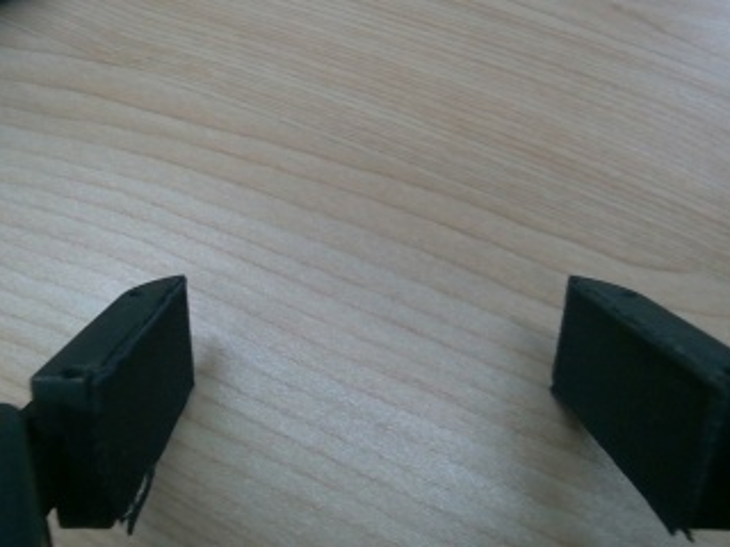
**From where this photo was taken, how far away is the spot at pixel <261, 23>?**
16 centimetres.

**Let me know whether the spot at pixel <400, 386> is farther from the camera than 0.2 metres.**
No.

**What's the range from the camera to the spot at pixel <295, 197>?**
13 centimetres.

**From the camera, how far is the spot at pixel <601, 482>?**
10 centimetres.

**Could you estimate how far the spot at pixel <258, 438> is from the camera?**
10 centimetres.

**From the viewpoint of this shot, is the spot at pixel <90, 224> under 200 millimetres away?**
Yes.

